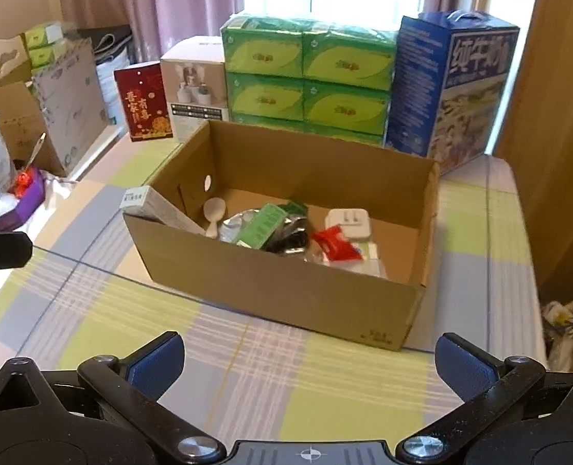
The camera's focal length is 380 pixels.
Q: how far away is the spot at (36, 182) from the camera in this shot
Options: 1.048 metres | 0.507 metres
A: 1.048 metres
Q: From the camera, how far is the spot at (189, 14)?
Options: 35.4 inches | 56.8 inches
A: 56.8 inches
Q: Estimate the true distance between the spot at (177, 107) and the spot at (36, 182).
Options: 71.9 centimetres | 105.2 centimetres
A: 71.9 centimetres
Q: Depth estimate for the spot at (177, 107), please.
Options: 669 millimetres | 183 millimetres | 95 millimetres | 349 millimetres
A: 669 millimetres
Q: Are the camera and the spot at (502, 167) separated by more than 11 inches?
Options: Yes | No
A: Yes
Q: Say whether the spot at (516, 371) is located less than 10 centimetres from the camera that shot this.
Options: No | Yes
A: Yes
